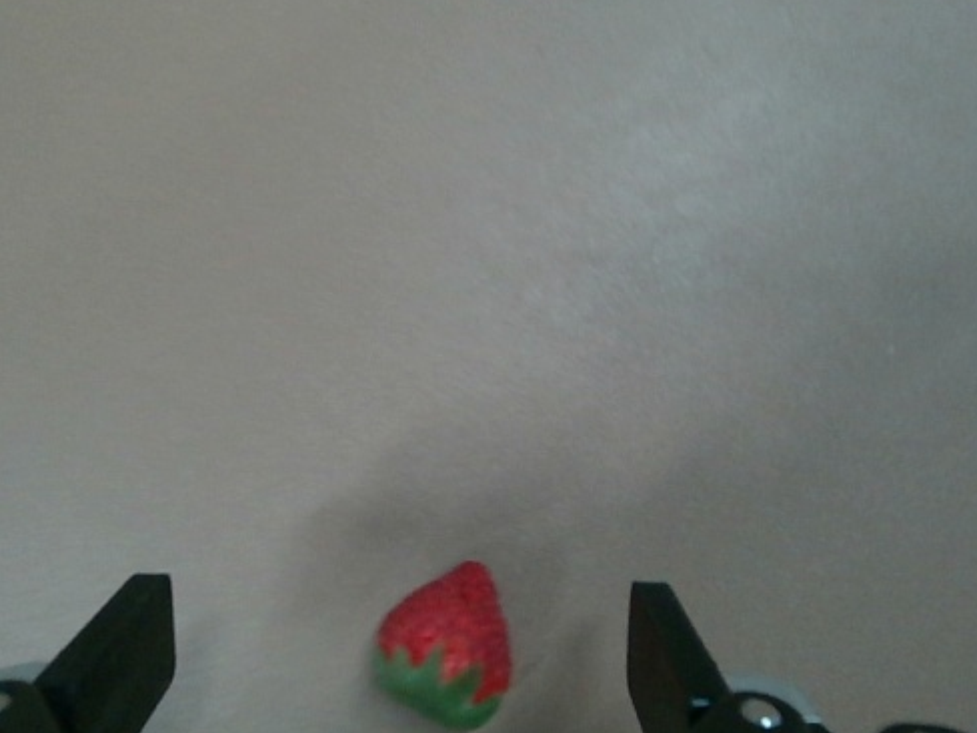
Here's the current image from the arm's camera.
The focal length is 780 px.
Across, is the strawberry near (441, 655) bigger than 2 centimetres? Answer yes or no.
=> yes
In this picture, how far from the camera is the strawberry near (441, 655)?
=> 6.9 inches
